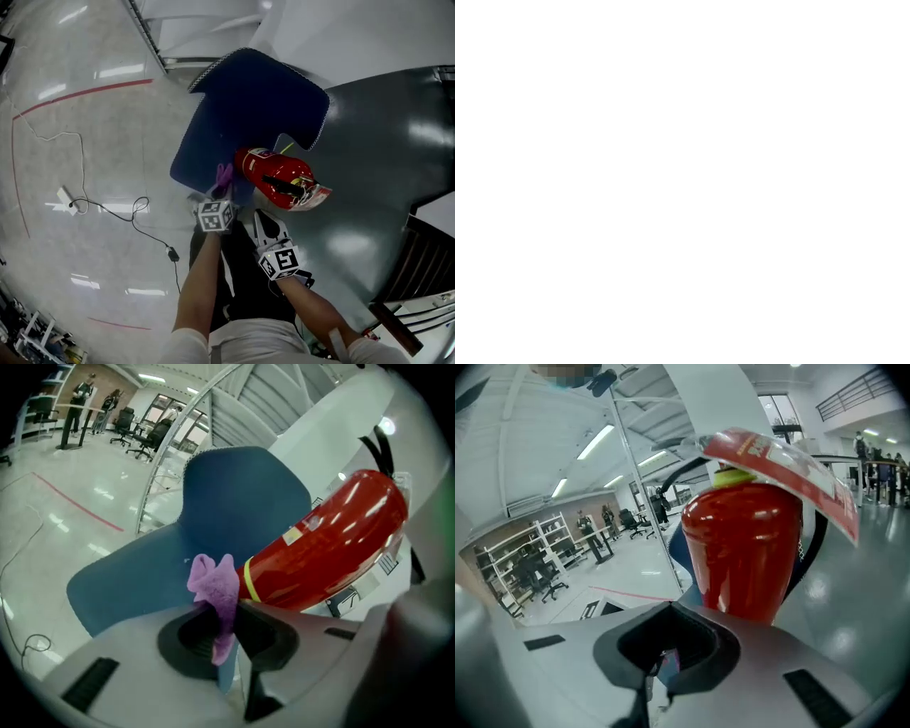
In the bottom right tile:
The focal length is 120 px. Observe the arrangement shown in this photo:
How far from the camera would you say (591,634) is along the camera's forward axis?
50 mm

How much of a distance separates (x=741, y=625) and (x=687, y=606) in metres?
0.046

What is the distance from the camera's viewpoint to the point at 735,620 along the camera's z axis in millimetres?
75

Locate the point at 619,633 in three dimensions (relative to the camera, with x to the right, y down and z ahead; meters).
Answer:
(-0.036, 0.052, 0.056)

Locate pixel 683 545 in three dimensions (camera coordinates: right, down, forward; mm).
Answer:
(2, -1, 469)

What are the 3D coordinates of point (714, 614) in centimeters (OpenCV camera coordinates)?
(2.5, 5.2, 8.3)

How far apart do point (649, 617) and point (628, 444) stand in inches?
36.68

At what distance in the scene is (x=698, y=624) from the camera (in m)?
0.073

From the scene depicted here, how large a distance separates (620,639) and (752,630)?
0.079 meters

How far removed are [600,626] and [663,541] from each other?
0.831 metres

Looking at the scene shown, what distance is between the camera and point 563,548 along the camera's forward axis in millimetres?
3539

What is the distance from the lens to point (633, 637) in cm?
6.2

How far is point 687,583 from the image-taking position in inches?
40.70

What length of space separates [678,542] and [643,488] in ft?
1.638

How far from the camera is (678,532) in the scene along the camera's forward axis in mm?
465

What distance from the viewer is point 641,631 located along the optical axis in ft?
0.224

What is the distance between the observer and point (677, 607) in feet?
0.313
